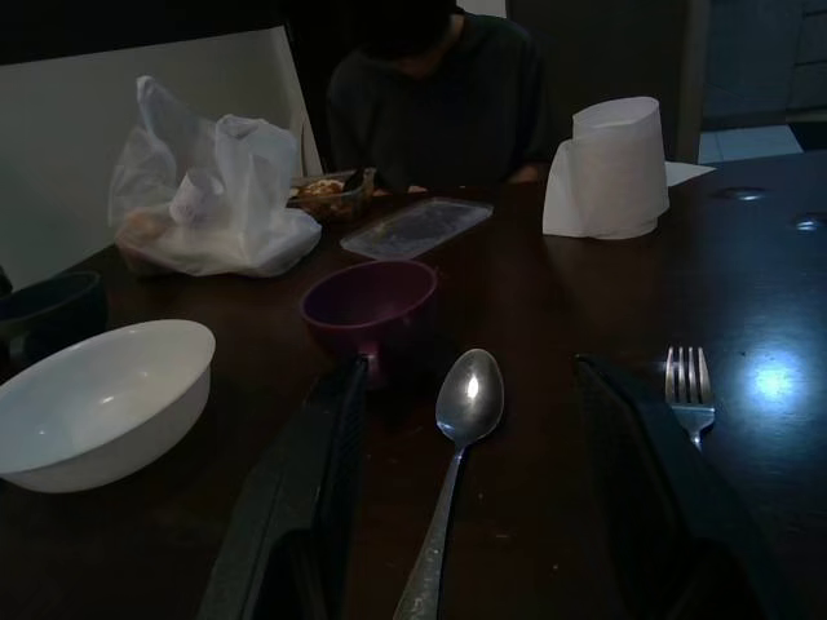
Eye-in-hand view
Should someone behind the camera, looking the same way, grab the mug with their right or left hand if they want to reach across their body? right
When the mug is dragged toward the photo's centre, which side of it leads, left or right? right
